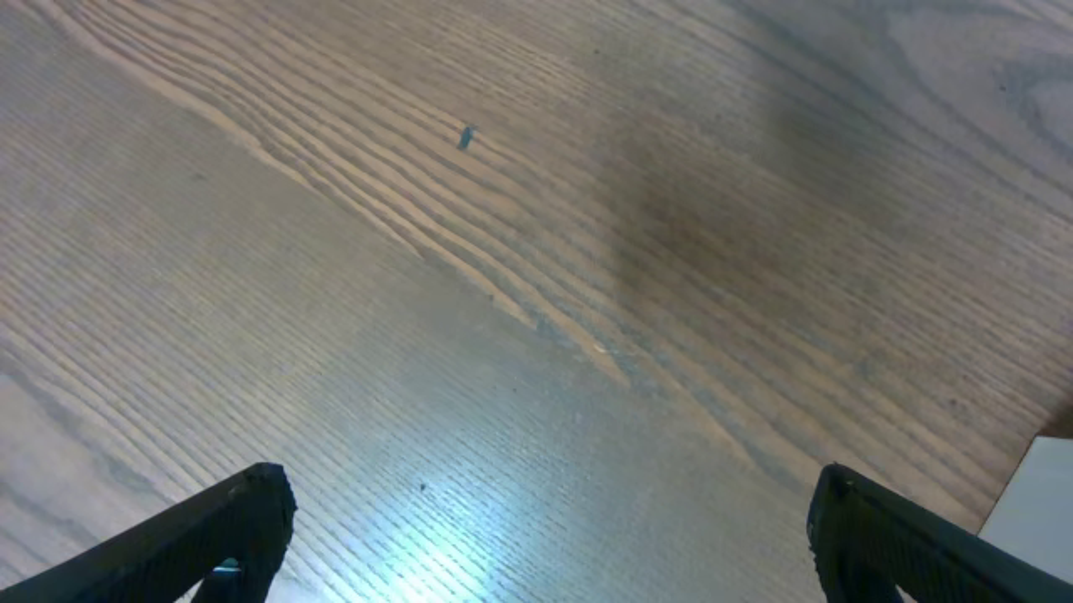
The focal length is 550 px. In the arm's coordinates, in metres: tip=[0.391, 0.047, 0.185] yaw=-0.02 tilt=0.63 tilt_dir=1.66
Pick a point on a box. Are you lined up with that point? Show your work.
Box: pixel (1031, 510)
Going straight down, the gripper lands at: (565, 427)
Error right in the image ≈ 0.224 m
Error up in the image ≈ -0.036 m
Image right, in the arm's axes = (cos(yaw), sin(yaw)) = (cos(-0.02), sin(-0.02)) = (1.000, -0.020)
Image up, in the arm's axes = (-sin(yaw), cos(yaw)) = (0.020, 1.000)
Move = error right × image right + error up × image up = 0.224 × (1.000, -0.020) + (-0.036) × (0.020, 1.000) = (0.223, -0.040) m
Goal = tip + move = (0.391, 0.047) + (0.223, -0.040) = (0.614, 0.007) m
Length of the move = √(0.223² + (-0.040)²) = 0.227 m
Lined up (within 0.02 m)? 0.227 ≥ 0.02, so no
